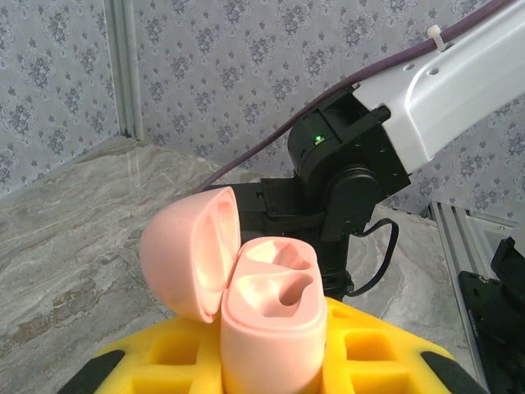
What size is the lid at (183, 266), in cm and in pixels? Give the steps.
True size ≈ 2.6 cm
Edge pixels: (172, 310), (204, 192)
Apparent size = √((204 - 172)² + (310 - 192)²) = 122 px
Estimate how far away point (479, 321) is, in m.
0.420
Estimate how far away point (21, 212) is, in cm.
49.2
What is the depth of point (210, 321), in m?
0.065
